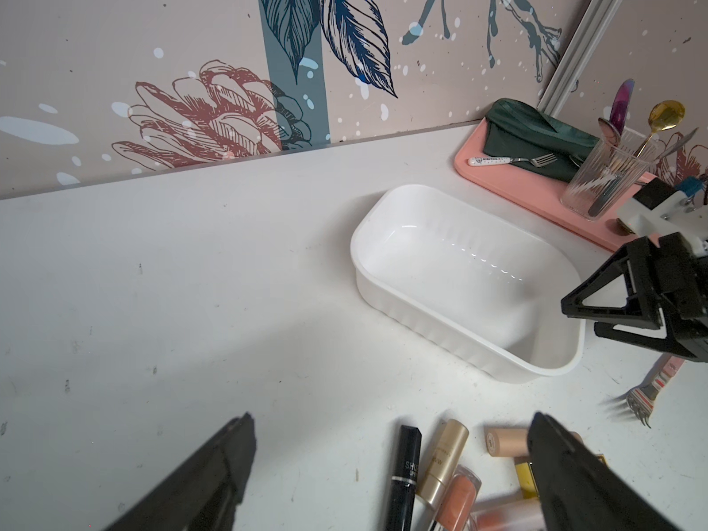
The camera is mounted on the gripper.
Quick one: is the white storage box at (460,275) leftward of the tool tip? No.
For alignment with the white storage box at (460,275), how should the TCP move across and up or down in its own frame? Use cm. Right 8.9 centimeters, down 10.4 centimeters.
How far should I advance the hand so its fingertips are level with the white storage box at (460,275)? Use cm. Around 27.4 centimeters.
